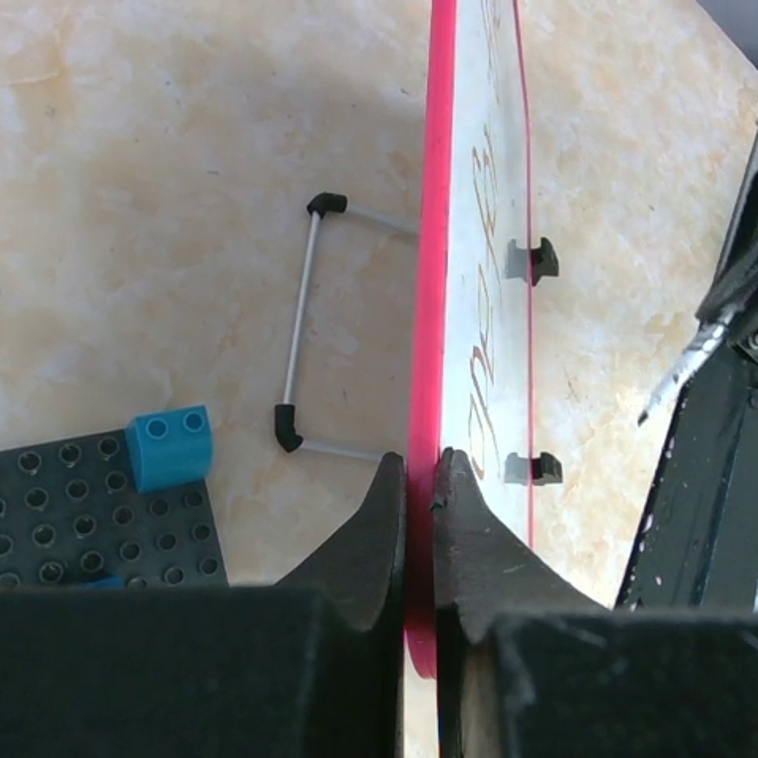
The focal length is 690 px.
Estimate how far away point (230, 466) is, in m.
0.348
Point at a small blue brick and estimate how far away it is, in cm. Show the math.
Position in the image: (170, 442)
Edges: (129, 456), (211, 439)
Size in the image = √((211 - 129)² + (456 - 439)²) = 84 px
Physical size ≈ 3.5 cm
Depth = focal length × physical size / size in the image = 690 × 3.5 / 84 = 28.8 cm
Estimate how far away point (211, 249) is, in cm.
37.0
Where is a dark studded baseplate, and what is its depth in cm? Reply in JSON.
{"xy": [30, 515], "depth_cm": 29.0}
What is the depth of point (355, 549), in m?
0.093
